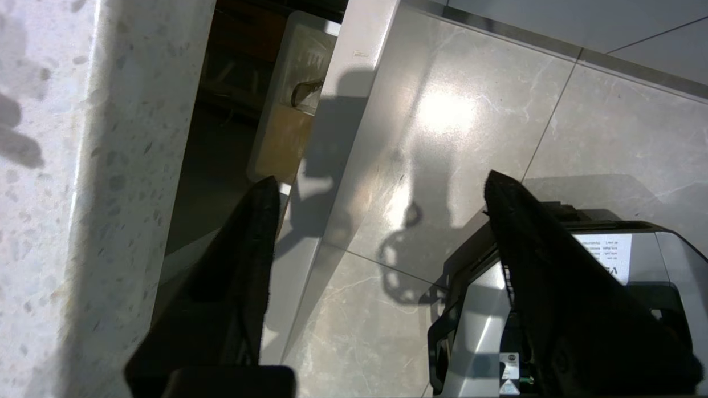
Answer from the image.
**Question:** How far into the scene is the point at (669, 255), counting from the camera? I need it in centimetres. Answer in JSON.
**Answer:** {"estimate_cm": 63.3}

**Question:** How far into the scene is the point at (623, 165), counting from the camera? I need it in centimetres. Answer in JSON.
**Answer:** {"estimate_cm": 83.1}

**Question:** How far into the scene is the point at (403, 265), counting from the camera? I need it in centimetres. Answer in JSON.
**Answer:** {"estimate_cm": 101.3}

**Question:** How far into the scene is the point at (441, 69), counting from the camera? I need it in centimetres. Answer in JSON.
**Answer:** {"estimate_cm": 84.5}

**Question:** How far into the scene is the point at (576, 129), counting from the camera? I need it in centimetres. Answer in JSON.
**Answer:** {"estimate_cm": 82.9}

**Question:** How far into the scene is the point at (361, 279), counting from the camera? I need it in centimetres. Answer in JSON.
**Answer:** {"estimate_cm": 100.7}

